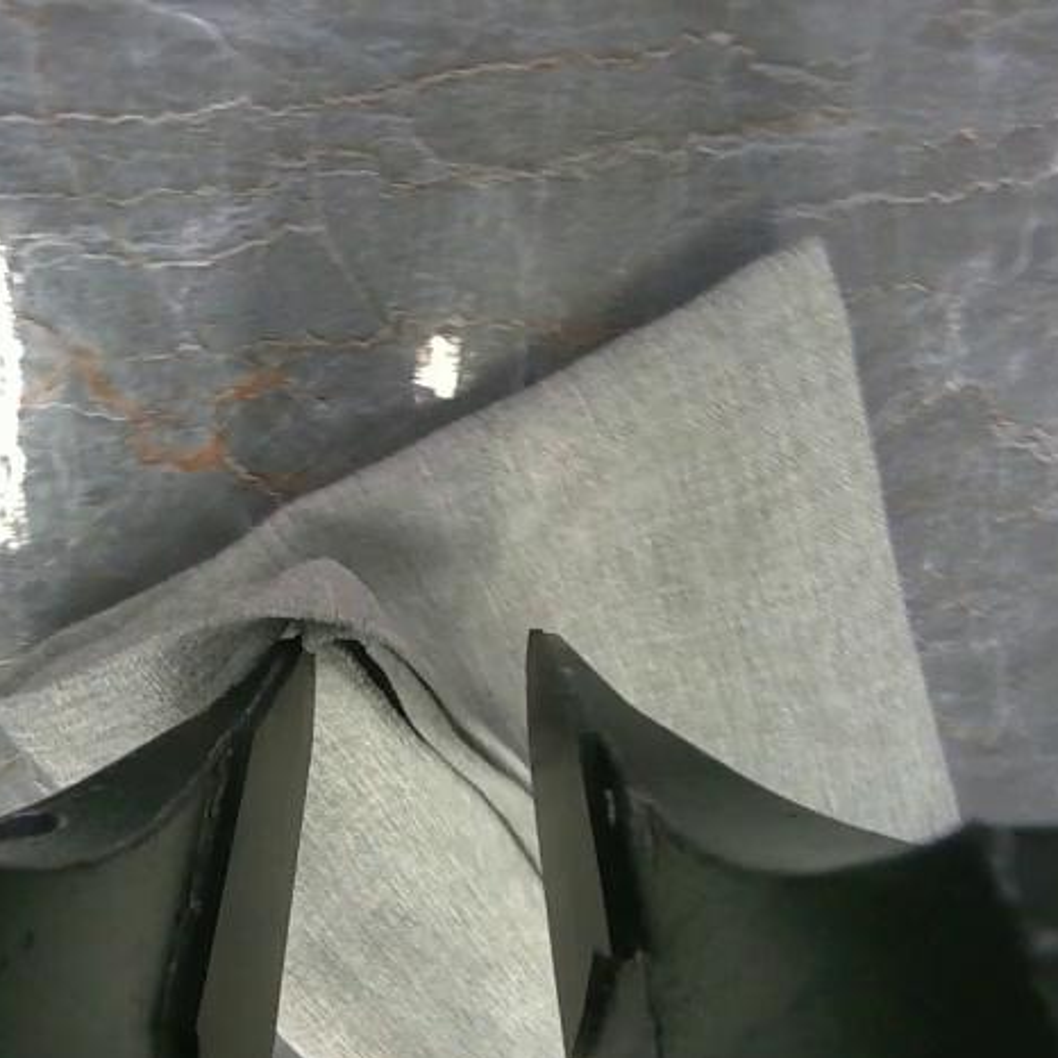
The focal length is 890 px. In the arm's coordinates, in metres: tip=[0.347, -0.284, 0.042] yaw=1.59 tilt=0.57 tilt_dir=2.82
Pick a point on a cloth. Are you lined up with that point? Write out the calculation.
Cloth: pixel (666, 505)
Going straight down, the gripper lands at: (409, 639)
Error right in the image ≈ 0.054 m
Error up in the image ≈ 0.017 m
Image right, in the arm's axes = (cos(yaw), sin(yaw)) = (cos(1.59), sin(1.59)) = (-0.019, 1.000)
Image up, in the arm's axes = (-sin(yaw), cos(yaw)) = (-1.000, -0.019)
Move = error right × image right + error up × image up = 0.054 × (-0.019, 1.000) + 0.017 × (-1.000, -0.019) = (-0.018, 0.054) m
Target = tip + move = (0.347, -0.284) + (-0.018, 0.054) = (0.329, -0.230) m
Length of the move = √((-0.018)² + 0.054²) = 0.057 m
Lined up (within 0.02 m)? 0.057 ≥ 0.02, so no
